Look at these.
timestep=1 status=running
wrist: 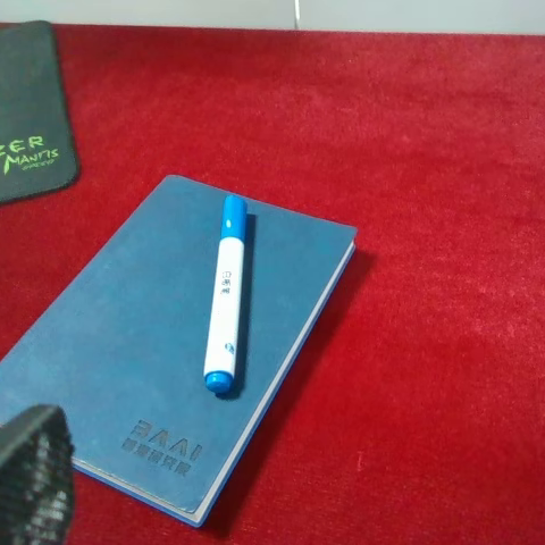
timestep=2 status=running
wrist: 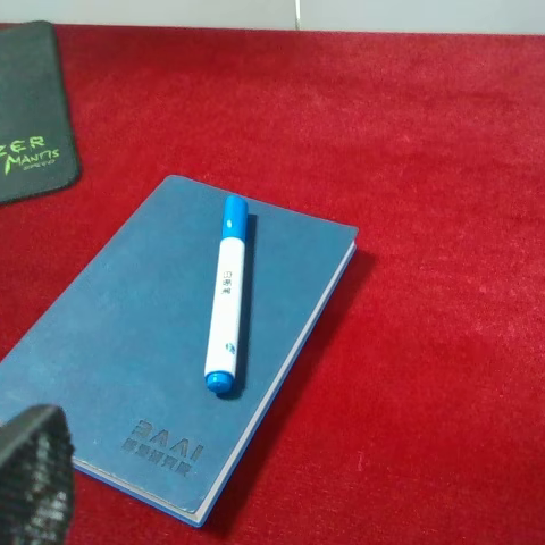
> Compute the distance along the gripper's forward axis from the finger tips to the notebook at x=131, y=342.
10.5 inches
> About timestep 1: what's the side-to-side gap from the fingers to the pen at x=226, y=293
left: 2.1 inches
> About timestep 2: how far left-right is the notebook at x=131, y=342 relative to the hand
left: 4.3 inches
